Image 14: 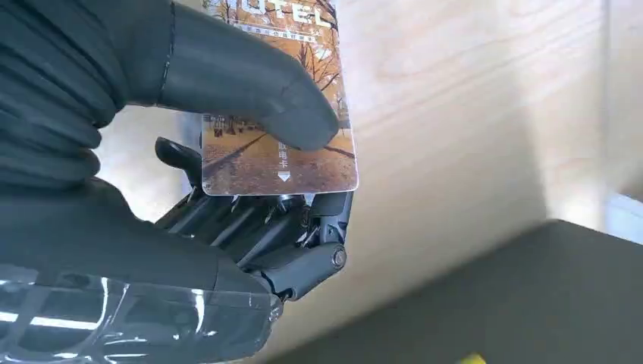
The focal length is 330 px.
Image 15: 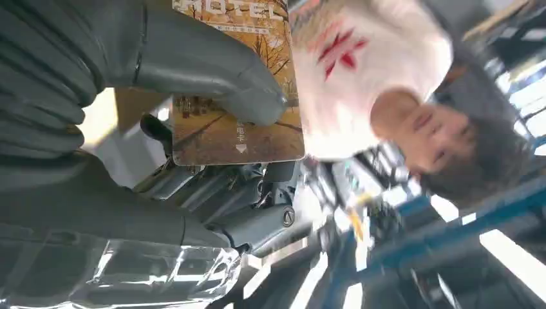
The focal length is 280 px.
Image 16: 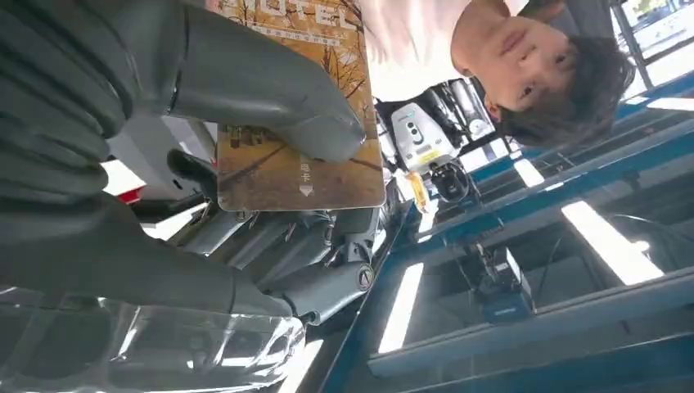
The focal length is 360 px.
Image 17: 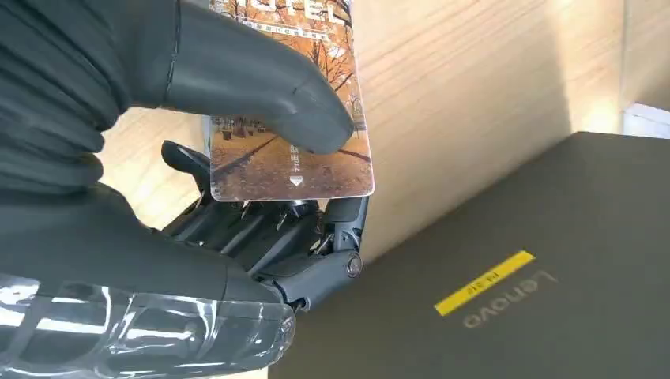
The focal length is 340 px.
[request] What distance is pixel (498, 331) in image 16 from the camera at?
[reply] 225.3 cm
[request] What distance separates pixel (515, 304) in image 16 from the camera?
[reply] 205.9 cm
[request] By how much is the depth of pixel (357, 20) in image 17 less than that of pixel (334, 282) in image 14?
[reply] 5.6 cm
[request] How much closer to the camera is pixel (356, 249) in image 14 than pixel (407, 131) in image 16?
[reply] 168.2 cm
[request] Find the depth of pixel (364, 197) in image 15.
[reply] 194.9 cm
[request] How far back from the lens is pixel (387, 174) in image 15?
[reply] 194.1 cm
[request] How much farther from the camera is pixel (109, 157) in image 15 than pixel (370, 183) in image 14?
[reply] 119.1 cm
